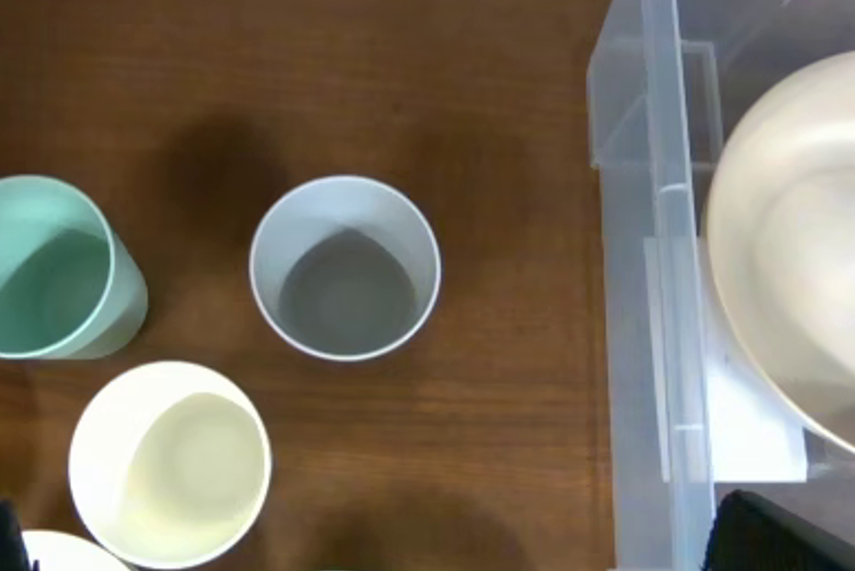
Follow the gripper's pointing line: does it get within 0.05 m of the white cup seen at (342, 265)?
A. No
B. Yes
A. No
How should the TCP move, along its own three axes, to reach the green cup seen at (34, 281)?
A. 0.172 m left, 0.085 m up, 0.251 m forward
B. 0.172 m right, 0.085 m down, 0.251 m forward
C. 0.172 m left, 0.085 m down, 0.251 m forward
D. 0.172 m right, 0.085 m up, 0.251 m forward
C. 0.172 m left, 0.085 m down, 0.251 m forward
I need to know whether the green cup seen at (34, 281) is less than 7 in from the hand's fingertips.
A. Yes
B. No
B. No
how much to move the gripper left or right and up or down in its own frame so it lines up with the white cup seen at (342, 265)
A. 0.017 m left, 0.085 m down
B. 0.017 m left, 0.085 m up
A. 0.017 m left, 0.085 m down
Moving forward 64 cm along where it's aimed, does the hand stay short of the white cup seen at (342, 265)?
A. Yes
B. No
B. No
